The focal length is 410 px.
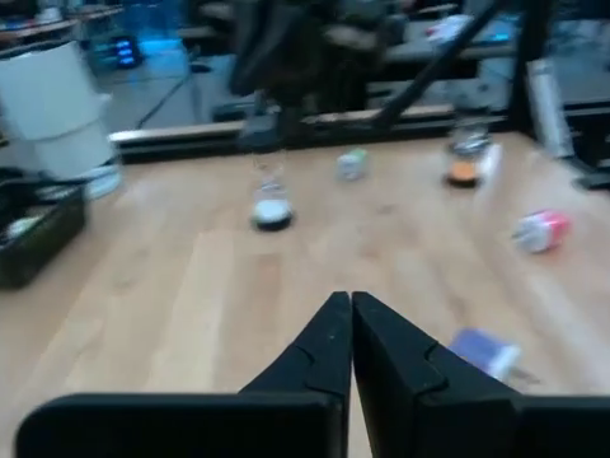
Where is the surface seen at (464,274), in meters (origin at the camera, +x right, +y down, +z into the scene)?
(0.142, 0.040, 0.364)

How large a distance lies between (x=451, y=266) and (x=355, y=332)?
0.31m

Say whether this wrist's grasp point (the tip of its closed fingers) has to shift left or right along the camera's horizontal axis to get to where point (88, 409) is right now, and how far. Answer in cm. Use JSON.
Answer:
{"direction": "left", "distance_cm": 3.0}

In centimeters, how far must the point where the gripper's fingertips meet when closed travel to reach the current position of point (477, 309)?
25.5

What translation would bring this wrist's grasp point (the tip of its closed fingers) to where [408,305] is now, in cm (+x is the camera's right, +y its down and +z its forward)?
(7.3, 4.3, 22.6)

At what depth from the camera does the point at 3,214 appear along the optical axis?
1.571 feet

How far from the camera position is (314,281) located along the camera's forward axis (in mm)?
372

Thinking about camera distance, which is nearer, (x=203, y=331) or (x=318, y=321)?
(x=318, y=321)

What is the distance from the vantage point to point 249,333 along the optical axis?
0.32 metres

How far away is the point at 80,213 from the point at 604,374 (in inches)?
20.22

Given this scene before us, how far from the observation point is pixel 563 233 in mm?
381

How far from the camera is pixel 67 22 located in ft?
13.12

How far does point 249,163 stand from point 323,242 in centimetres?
24.6

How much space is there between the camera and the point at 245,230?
1.490 ft

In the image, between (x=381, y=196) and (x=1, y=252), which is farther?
(x=381, y=196)

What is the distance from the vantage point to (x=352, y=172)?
1.756ft

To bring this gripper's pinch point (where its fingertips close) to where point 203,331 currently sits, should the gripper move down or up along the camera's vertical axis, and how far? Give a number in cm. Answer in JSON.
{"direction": "down", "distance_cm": 6.2}

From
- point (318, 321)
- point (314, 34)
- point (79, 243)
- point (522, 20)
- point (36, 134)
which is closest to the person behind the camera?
point (318, 321)

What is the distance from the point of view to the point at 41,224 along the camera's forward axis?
1.346ft

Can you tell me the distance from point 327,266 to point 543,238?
19.8 cm

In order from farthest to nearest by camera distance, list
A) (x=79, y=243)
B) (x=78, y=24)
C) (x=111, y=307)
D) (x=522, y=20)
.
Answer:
(x=78, y=24)
(x=522, y=20)
(x=79, y=243)
(x=111, y=307)

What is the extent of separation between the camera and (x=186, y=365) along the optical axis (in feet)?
0.98

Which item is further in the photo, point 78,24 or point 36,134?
point 78,24

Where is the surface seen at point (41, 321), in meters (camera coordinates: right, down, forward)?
(-0.228, 0.080, 0.354)

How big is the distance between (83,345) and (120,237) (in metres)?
0.17

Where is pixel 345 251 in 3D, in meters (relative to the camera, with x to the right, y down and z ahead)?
(0.039, 0.022, 0.407)

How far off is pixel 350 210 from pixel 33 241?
0.33 m
